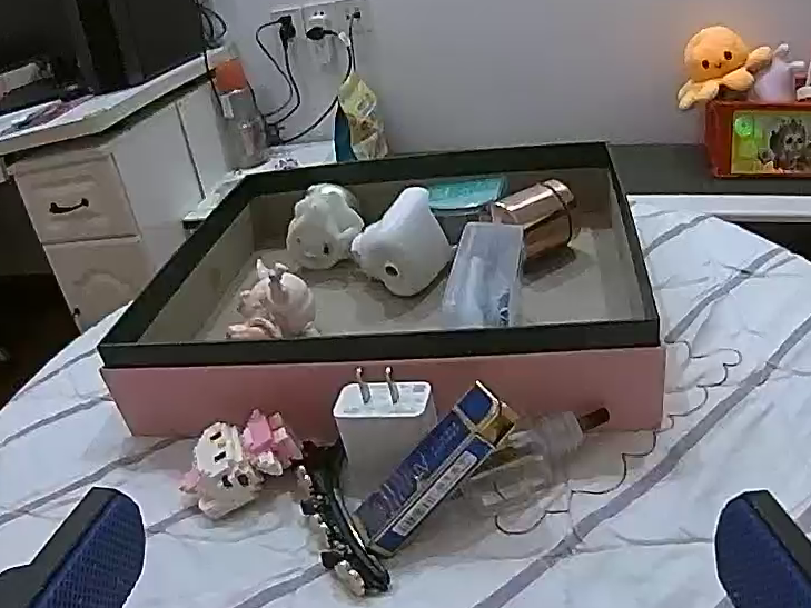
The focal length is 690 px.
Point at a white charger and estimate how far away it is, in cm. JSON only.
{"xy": [385, 416], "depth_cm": 27.5}
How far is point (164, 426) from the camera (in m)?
0.35
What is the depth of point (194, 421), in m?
0.34
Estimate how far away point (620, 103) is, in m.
1.43
